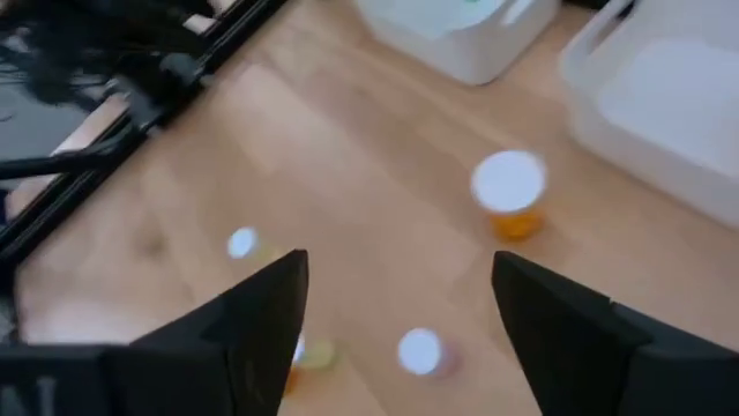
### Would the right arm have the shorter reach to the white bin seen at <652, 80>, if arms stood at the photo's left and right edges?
yes

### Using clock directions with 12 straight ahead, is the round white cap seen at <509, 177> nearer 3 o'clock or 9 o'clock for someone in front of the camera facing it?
9 o'clock

